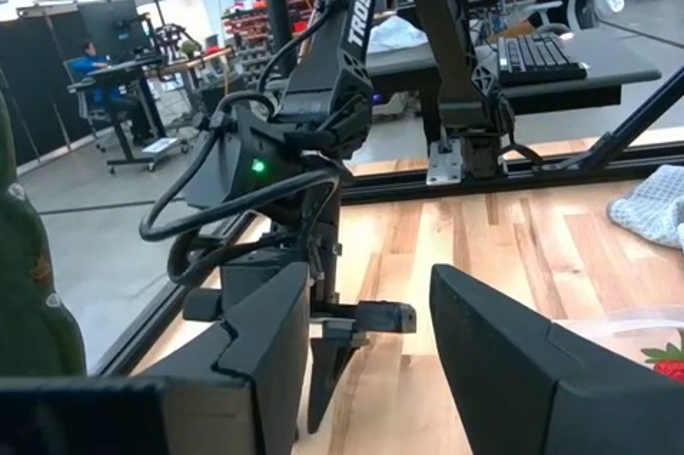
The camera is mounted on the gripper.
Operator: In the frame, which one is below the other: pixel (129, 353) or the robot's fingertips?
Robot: Pixel (129, 353)
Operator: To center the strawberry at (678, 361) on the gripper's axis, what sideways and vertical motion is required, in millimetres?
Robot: Right by 296 mm, down by 214 mm
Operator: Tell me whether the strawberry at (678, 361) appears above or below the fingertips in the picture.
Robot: Below
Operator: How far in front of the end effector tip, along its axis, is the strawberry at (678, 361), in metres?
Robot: 0.234 m
